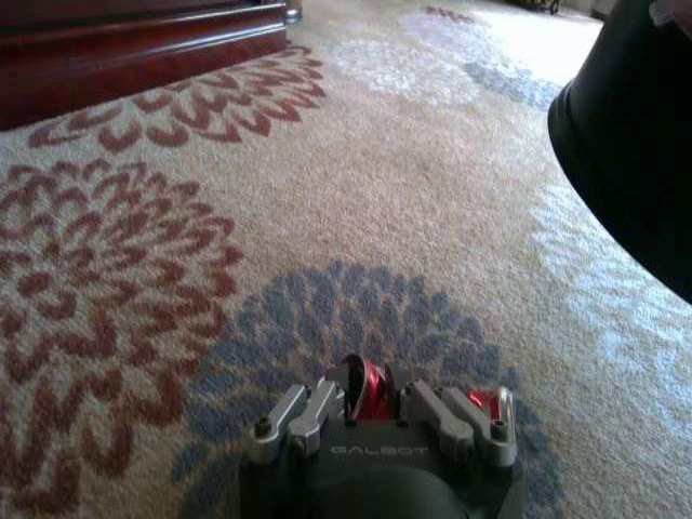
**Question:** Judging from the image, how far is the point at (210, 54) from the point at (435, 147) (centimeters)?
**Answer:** Roughly 38.1 centimeters in a straight line.

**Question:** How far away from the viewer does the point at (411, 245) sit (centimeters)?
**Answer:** Around 35.5 centimeters.

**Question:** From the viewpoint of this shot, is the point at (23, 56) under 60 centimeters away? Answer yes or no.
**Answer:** Yes.

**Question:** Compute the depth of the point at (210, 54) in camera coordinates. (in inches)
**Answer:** Roughly 22.5 inches.

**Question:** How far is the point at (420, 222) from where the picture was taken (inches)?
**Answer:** It's about 15.1 inches away.

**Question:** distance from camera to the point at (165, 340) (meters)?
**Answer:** Somewhere near 0.243 meters.

